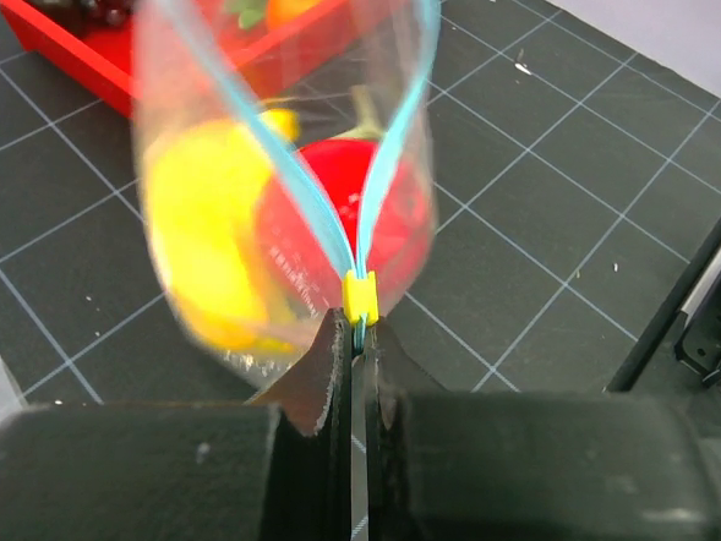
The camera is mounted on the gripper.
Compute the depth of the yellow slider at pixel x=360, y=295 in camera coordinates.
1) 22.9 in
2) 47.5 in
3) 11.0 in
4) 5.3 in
4
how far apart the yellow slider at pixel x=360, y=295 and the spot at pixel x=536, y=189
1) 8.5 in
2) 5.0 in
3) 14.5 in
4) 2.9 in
3
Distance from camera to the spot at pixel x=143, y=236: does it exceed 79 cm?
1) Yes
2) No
2
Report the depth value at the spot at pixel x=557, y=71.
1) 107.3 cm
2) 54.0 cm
2
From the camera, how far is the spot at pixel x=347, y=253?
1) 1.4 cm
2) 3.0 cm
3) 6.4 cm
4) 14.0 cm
4
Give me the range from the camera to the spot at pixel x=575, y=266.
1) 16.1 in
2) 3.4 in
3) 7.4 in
1
